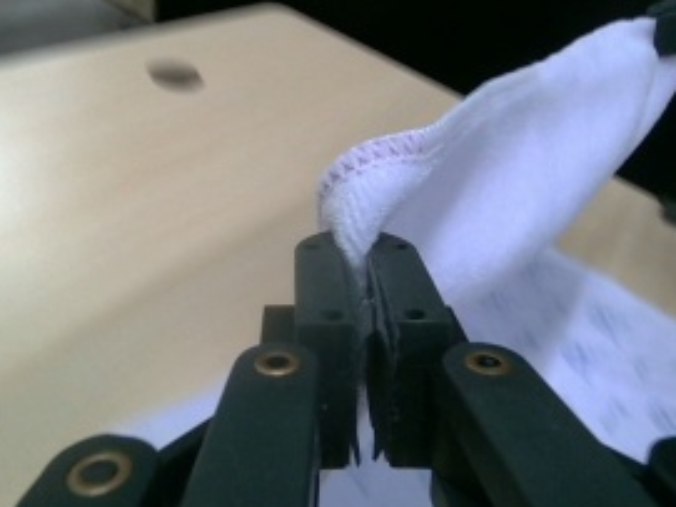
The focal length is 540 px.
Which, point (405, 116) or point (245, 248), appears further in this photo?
point (405, 116)

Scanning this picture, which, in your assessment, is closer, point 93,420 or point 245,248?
point 93,420

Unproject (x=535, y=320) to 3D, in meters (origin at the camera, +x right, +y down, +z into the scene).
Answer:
(0.131, 0.045, 0.374)

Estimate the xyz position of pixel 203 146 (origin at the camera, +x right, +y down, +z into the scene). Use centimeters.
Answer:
(-10.8, -8.5, 42.3)

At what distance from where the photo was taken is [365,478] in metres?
0.262

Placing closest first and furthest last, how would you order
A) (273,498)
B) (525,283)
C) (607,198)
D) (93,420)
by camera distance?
1. (273,498)
2. (93,420)
3. (525,283)
4. (607,198)

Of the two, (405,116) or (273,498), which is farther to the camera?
(405,116)

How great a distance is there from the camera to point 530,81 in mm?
189

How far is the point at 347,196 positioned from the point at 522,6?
0.992 meters

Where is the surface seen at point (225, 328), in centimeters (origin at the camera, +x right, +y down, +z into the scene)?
(-6.4, 4.2, 30.2)

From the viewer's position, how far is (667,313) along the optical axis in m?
0.424

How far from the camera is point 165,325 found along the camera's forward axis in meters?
0.293

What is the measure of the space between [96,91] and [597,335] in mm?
430

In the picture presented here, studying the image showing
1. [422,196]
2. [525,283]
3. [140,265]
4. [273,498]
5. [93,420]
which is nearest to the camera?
[273,498]

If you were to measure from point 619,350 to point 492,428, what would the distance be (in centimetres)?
36.0

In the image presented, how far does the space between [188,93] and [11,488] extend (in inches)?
13.93

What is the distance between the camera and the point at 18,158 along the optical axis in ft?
1.169

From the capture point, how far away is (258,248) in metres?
0.357

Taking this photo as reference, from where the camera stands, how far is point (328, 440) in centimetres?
8.1

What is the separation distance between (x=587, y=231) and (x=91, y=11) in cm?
210.9

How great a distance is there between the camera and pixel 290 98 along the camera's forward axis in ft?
1.691

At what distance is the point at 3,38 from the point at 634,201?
6.326 feet

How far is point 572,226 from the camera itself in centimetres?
47.5
